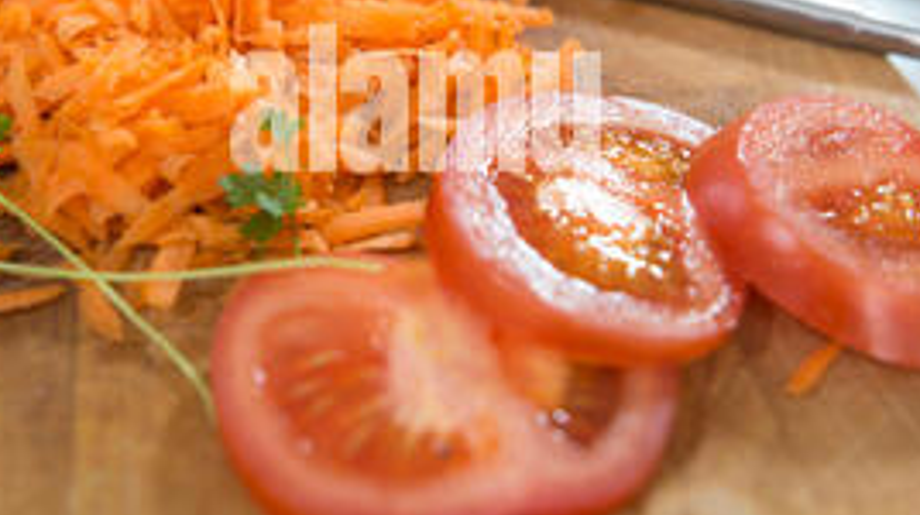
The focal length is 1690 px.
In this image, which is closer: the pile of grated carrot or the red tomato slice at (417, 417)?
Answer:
red tomato slice
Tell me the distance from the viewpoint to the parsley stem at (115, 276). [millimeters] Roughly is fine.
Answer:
250
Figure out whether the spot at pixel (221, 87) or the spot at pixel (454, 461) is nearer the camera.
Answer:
spot at pixel (454, 461)
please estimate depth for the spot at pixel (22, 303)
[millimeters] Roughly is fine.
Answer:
253
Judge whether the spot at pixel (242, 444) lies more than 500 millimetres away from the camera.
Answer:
No
